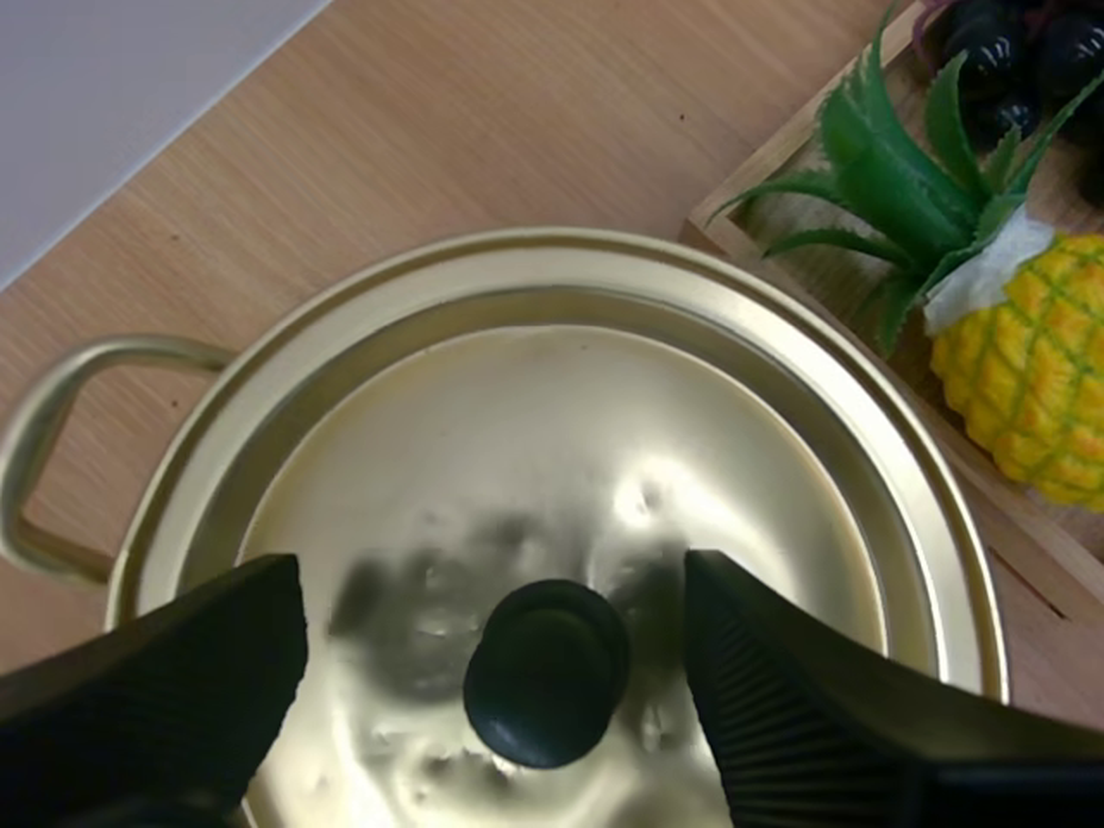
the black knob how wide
2.3 cm.
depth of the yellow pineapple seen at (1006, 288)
15.2 cm.
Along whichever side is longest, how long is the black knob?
3.3 cm.
